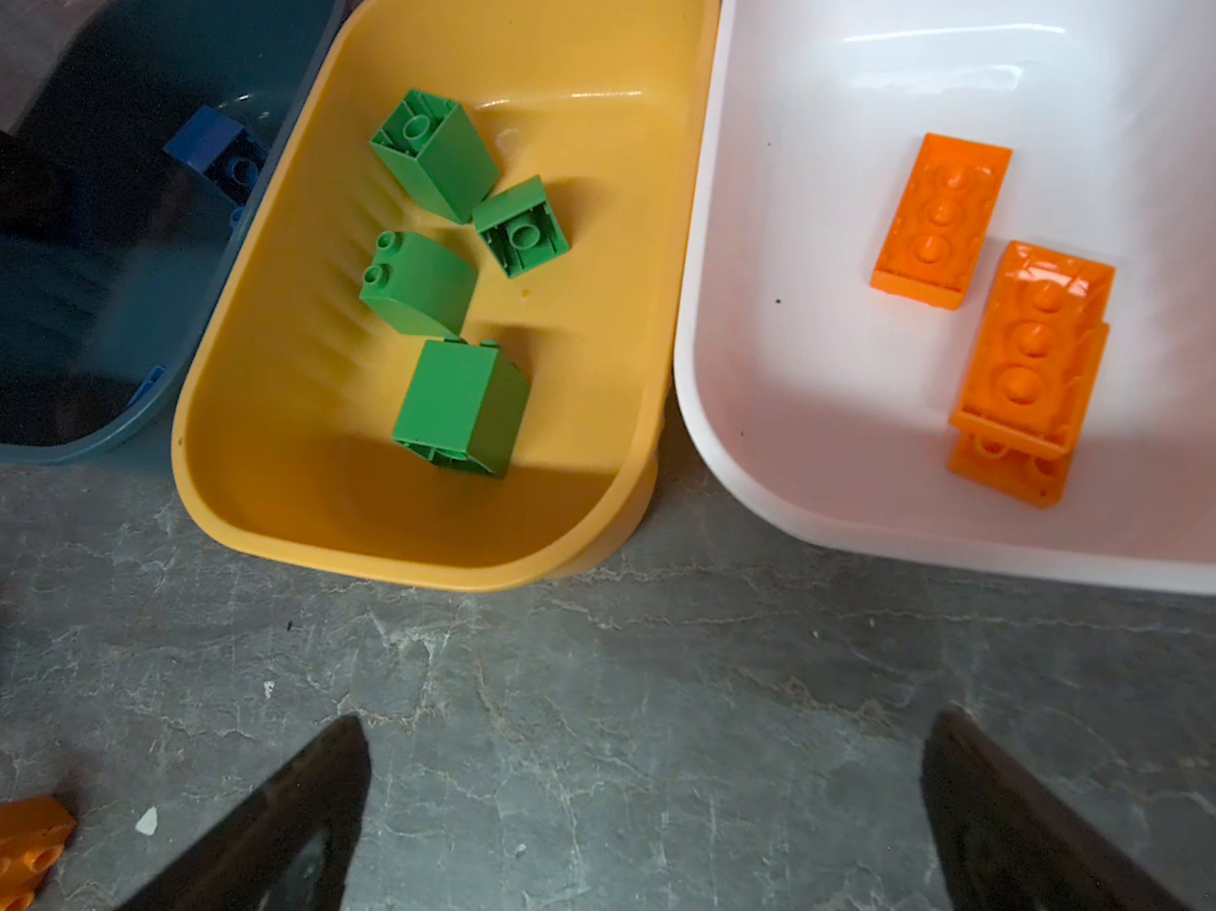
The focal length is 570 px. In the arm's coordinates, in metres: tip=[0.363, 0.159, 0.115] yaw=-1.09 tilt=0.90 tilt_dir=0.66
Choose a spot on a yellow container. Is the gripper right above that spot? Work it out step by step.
Yellow container: at (257, 498)
Going straight down, the gripper lands at: (702, 724)
Offset right in the picture: about -0.143 m
Offset up in the picture: about 0.068 m
Picture right, in the arm's axes = (cos(yaw), sin(yaw)) = (cos(-1.09), sin(-1.09)) = (0.462, -0.887)
Picture up, in the arm's axes = (-sin(yaw), cos(yaw)) = (0.887, 0.462)
Move = offset right * picture right + offset up * picture up = -0.143 * (0.462, -0.887) + 0.068 * (0.887, 0.462) = (-0.006, 0.158) m
Goal = tip + move = (0.363, 0.159) + (-0.006, 0.158) = (0.357, 0.317) m
Length of the move = sqrt((-0.006)^2 + 0.158^2) = 0.158 m
Lined up (within 0.02 m)? 0.158 >= 0.02, so no
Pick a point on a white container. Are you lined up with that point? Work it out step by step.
White container: at (1152, 24)
Going straight down, the gripper lands at: (702, 724)
Offset right in the picture: about 0.181 m
Offset up in the picture: about 0.218 m
Picture right, in the arm's axes = (cos(yaw), sin(yaw)) = (cos(-1.09), sin(-1.09)) = (0.462, -0.887)
Picture up, in the arm's axes = (-sin(yaw), cos(yaw)) = (0.887, 0.462)
Move = offset right * picture right + offset up * picture up = 0.181 * (0.462, -0.887) + 0.218 * (0.887, 0.462) = (0.277, -0.060) m
Goal = tip + move = (0.363, 0.159) + (0.277, -0.060) = (0.640, 0.099) m
Length of the move = sqrt(0.277^2 + (-0.060)^2) = 0.283 m
Lined up (within 0.02 m)? 0.283 >= 0.02, so no
